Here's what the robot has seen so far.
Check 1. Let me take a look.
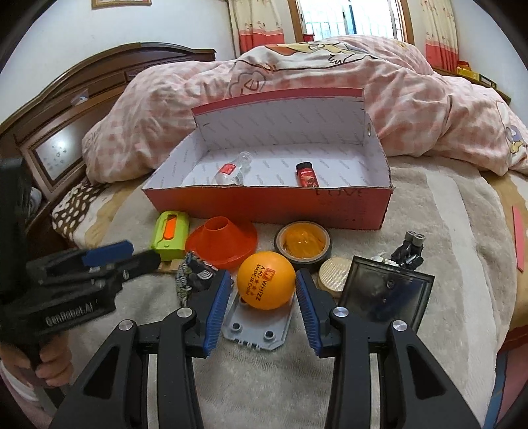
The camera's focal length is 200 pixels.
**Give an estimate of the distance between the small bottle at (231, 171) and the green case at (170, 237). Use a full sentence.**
The green case at (170, 237) lies at a distance from the small bottle at (231, 171) of about 0.103m.

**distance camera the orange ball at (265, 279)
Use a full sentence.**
The camera's distance to the orange ball at (265, 279) comes out to 0.115m.

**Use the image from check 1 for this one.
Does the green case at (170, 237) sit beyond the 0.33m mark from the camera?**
No

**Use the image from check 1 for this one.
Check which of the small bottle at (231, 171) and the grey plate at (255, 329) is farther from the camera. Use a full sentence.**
Of the small bottle at (231, 171) and the grey plate at (255, 329), the more distant from the viewpoint is the small bottle.

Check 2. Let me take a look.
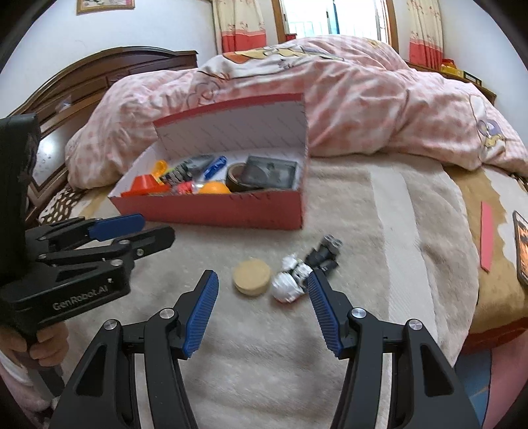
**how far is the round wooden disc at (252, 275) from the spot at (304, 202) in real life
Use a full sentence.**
The actual distance between the spot at (304, 202) and the round wooden disc at (252, 275) is close to 0.085m.

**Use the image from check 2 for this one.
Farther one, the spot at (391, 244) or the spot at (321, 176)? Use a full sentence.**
Seen from the camera, of the spot at (391, 244) and the spot at (321, 176) the further one is the spot at (321, 176).

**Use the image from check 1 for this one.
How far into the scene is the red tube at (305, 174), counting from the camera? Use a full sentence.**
The distance from the camera to the red tube at (305, 174) is 0.227m.

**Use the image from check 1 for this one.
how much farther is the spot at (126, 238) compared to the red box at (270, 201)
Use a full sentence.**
Subtracting the depth of the red box at (270, 201) from that of the spot at (126, 238) gives 0.058m.

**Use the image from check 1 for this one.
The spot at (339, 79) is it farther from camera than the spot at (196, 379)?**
Yes

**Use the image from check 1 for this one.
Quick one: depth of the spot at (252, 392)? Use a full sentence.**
Seen from the camera, the spot at (252, 392) lies at a depth of 0.095m.

